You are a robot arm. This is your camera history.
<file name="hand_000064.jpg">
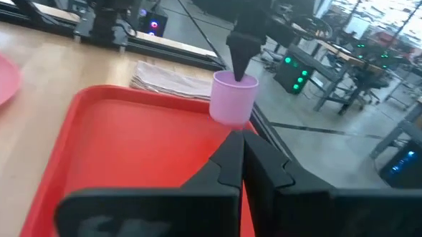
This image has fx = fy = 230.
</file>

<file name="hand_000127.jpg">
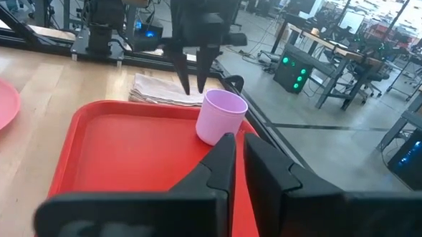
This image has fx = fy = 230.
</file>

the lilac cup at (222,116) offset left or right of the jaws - left: 5 millimeters
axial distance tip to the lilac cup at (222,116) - 290 millimeters
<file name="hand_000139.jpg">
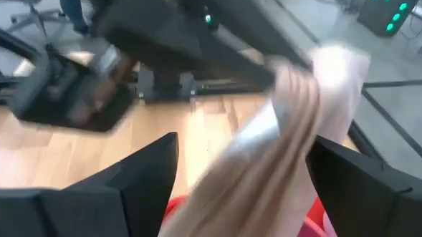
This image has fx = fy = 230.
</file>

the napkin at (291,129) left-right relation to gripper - right
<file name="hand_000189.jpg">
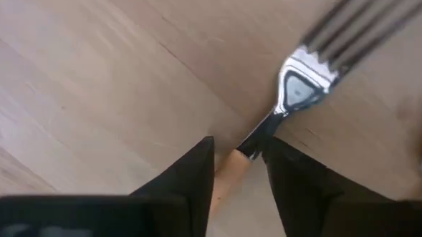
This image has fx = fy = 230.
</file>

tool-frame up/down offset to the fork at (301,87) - up: 31 millimeters
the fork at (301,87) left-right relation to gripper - right
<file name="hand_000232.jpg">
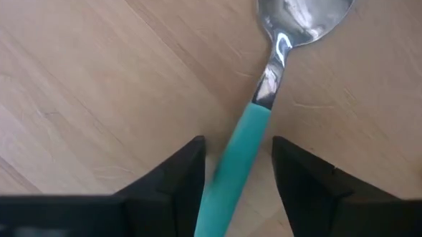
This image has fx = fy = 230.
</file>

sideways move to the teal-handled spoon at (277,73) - right: 13 millimeters
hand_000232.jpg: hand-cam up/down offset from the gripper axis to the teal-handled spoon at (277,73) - up: 36 millimeters
